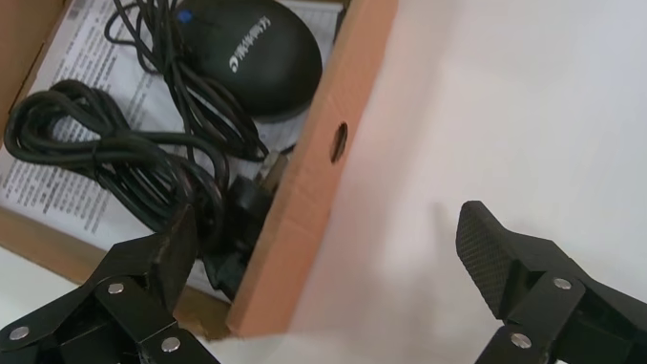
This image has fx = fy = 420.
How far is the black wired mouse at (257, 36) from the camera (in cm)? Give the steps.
Real size ≈ 5.0 cm
Edge pixels: (220, 82), (284, 5)
Apparent size = sqrt((284 - 220)^2 + (82 - 5)^2) = 100 px
Distance from the camera = focal length * real size / apparent size = 420 * 5.0 / 100 = 21.0 cm
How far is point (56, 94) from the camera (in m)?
0.24
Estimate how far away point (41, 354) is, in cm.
8.4
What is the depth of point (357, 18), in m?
0.16
